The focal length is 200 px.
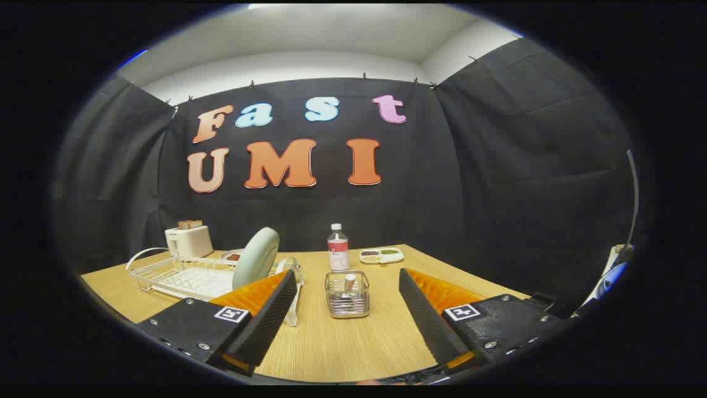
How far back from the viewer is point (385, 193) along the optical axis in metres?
0.95

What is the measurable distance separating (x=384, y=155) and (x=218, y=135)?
2.935 feet

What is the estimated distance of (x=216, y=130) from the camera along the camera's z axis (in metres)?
0.89

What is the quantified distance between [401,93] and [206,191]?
123.6 centimetres

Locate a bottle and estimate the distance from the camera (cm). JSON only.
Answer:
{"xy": [337, 249], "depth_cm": 57.8}

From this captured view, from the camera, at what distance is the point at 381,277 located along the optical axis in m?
0.54

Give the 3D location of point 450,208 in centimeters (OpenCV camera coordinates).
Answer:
(49.3, 5.0, 96.0)

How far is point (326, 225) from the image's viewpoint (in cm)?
90.4

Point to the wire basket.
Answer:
[347, 296]

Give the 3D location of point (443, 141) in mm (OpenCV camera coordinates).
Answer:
(483, -353, 980)

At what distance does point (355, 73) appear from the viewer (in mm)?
1181

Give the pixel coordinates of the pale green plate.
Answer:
(256, 257)

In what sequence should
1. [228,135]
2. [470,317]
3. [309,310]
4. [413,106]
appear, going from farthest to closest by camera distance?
[413,106], [228,135], [309,310], [470,317]

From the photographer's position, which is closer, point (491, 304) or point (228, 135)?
point (491, 304)

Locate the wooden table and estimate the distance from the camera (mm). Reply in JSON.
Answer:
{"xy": [342, 345], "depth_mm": 238}

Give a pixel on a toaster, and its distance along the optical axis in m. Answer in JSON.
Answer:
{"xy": [189, 240], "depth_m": 0.549}

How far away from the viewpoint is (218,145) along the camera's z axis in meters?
0.88

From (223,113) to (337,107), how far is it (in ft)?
2.18

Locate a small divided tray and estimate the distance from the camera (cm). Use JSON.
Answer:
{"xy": [381, 255], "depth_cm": 71.2}

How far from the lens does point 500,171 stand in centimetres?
73.6

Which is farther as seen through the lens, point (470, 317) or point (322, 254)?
point (322, 254)

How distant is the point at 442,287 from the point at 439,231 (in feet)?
3.06

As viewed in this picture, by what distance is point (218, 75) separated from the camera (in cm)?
104.7
